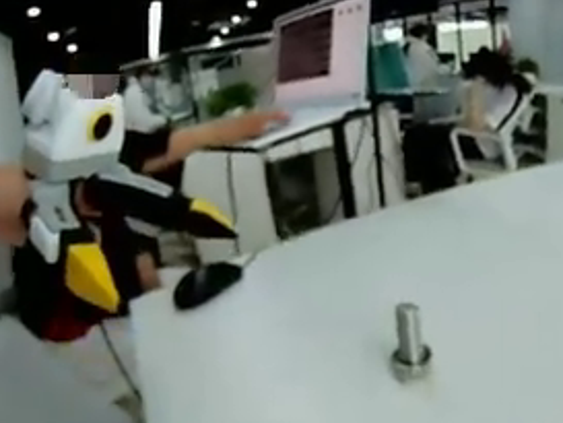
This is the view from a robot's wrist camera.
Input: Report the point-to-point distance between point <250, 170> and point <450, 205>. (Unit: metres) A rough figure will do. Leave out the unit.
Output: 1.2
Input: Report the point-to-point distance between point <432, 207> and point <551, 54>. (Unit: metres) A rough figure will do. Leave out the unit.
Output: 4.6
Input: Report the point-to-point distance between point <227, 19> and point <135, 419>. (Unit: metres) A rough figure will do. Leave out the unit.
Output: 5.1
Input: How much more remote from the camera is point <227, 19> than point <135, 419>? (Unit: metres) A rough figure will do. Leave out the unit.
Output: 4.4
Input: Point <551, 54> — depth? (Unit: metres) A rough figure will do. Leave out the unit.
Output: 4.0
